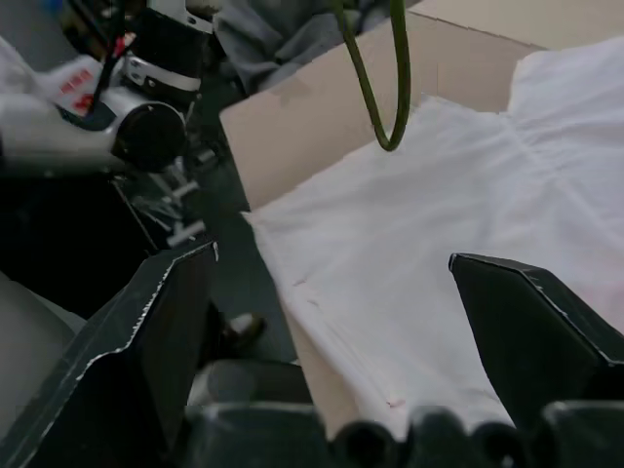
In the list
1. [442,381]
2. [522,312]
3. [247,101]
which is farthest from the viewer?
[247,101]

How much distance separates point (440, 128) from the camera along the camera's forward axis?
42.5 cm

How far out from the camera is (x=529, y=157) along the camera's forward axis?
336 millimetres

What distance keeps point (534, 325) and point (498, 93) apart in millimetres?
441

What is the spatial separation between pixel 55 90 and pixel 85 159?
2.42 inches

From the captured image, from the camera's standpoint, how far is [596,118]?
1.096 ft

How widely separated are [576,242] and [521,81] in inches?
10.07

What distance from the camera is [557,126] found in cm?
35.0

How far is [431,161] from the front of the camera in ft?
1.27

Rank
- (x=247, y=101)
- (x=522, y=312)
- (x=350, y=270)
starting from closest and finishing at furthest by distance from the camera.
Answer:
1. (x=522, y=312)
2. (x=350, y=270)
3. (x=247, y=101)

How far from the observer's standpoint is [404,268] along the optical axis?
30.4 centimetres

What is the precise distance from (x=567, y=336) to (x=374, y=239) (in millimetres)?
279

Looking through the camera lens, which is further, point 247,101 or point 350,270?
point 247,101

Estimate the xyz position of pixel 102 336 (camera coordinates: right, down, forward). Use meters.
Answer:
(-0.031, 0.016, 0.058)

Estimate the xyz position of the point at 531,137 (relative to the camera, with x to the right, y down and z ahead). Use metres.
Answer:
(0.210, -0.089, 0.355)

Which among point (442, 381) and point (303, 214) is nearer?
point (442, 381)

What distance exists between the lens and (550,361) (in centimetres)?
6.6

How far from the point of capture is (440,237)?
1.017ft

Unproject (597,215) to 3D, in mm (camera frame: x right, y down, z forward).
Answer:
(206, -12, 270)

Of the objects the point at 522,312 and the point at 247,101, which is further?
the point at 247,101

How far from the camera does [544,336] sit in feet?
0.22

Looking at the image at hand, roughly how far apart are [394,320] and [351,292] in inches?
1.85

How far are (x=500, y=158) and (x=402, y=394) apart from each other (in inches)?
9.32
